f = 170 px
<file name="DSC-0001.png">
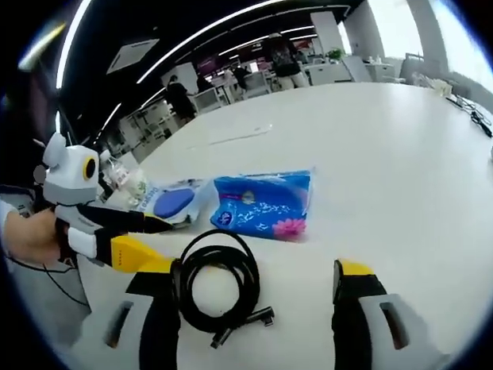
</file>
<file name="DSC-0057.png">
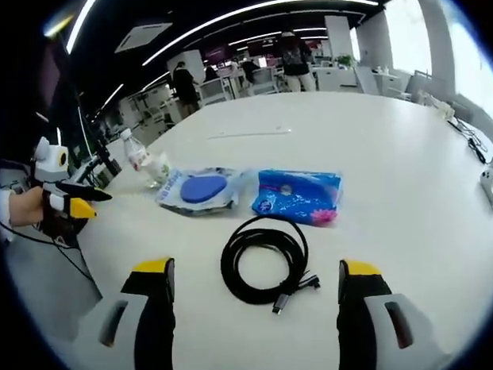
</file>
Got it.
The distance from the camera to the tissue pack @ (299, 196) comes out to 0.252m.
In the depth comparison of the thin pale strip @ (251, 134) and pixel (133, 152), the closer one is pixel (133, 152).
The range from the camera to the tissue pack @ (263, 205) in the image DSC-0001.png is 0.213m.
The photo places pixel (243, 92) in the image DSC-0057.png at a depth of 3.573m.
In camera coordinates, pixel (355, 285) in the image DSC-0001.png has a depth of 0.063m.
